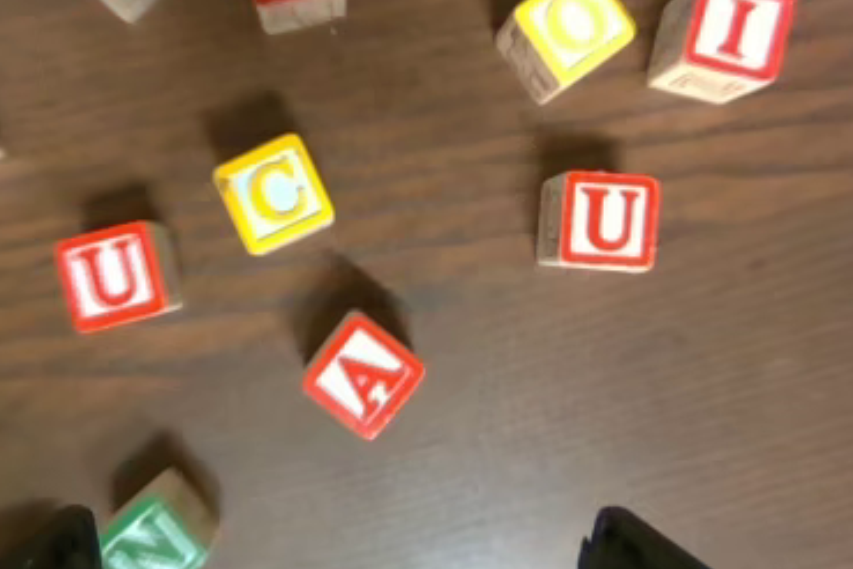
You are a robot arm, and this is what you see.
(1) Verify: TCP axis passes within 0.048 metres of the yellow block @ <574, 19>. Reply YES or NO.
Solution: NO
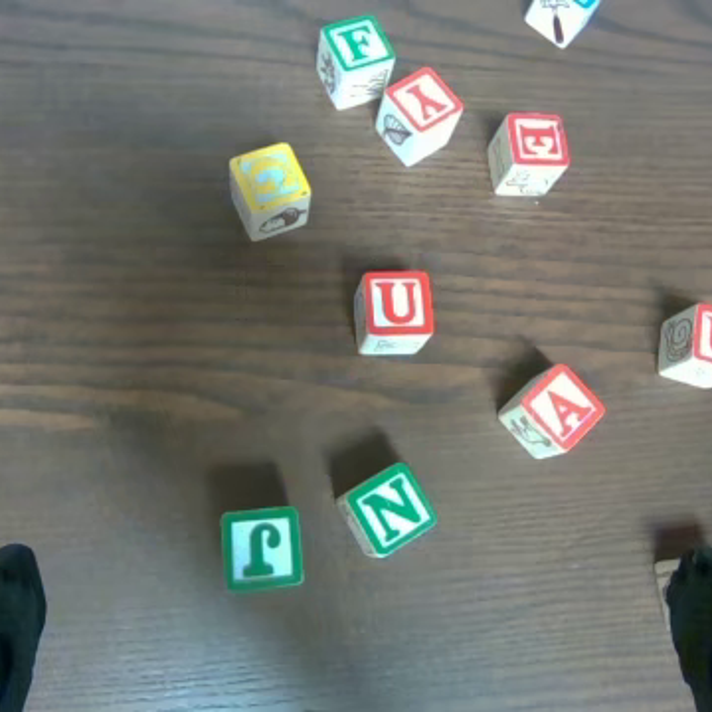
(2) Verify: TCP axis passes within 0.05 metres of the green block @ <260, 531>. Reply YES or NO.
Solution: NO
